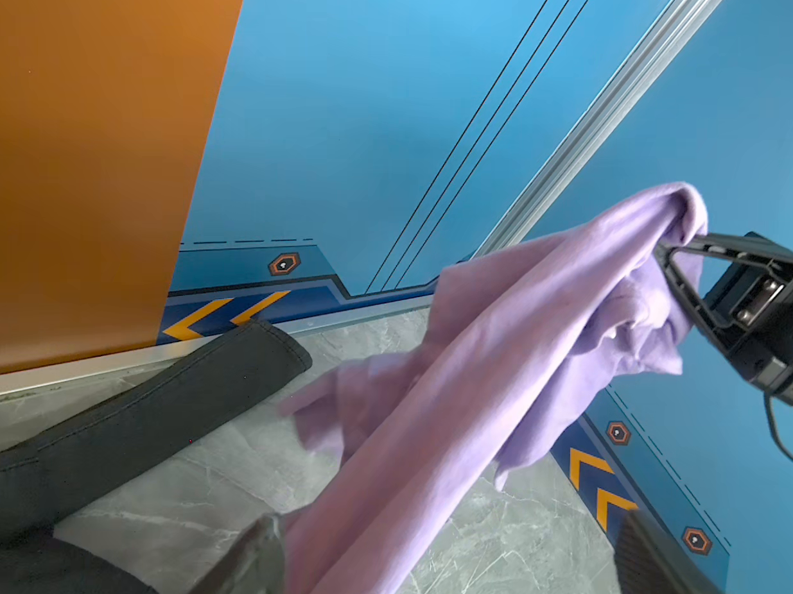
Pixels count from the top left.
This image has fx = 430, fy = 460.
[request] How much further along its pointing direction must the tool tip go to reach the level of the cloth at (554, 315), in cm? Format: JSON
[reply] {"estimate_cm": 12.8}
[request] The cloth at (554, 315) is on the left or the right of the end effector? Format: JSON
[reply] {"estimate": "right"}
